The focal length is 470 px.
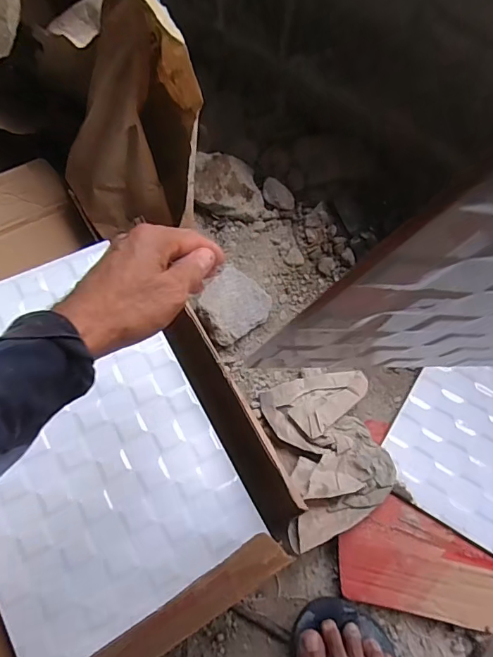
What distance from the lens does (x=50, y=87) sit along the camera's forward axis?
0.64m

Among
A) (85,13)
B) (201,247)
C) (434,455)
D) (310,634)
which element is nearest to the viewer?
(201,247)

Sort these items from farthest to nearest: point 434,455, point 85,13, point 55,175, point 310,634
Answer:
point 55,175
point 434,455
point 310,634
point 85,13

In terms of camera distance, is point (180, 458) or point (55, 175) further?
point (55, 175)

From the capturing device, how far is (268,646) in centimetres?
51.6

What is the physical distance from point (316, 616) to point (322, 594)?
0.091 ft

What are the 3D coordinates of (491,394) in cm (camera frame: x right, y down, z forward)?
(30.6, 8.3, 58.6)

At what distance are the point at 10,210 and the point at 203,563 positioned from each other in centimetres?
50.1

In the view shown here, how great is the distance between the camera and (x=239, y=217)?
0.70 m

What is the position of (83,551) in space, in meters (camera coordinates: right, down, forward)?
(-0.158, 0.216, 0.455)

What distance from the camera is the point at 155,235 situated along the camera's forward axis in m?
0.33

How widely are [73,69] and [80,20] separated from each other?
18.3 centimetres

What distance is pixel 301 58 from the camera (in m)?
0.64

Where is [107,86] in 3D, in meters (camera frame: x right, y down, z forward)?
(-0.152, -0.264, 0.513)

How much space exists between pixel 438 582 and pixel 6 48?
72.6cm

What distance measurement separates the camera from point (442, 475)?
1.850 ft

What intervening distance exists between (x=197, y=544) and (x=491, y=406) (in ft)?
1.28

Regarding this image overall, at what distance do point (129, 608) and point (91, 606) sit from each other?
35 mm

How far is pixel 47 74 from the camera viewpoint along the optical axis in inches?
24.82

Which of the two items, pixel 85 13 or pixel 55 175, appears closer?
pixel 85 13

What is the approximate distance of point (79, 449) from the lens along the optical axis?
48.5 centimetres

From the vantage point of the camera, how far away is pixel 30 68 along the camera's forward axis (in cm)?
62.6

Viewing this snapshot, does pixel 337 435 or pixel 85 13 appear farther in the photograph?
pixel 337 435
